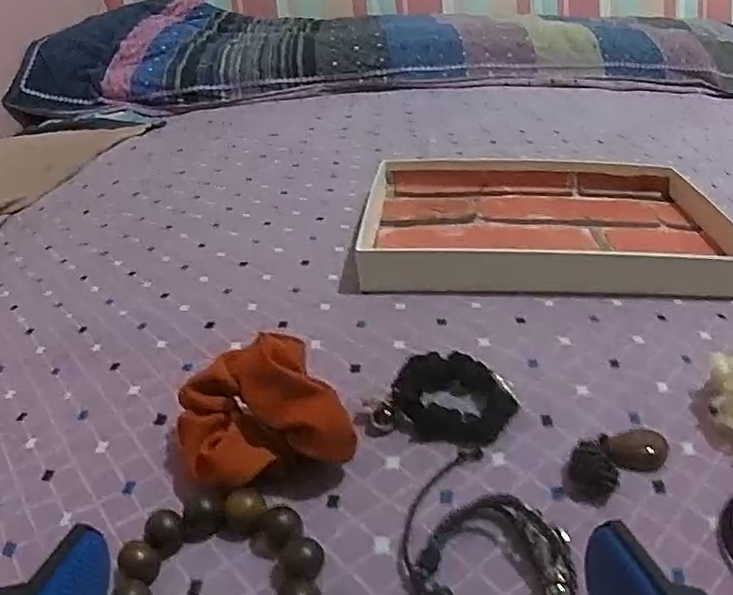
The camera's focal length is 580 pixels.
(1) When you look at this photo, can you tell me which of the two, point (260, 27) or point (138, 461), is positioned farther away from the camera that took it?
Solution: Point (260, 27)
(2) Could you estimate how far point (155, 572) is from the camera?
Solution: 22.4cm
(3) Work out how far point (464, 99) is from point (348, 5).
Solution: 91.9cm
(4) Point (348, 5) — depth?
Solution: 173.7cm
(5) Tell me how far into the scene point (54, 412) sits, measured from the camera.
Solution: 32.5cm
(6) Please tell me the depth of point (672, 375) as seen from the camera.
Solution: 32.2cm
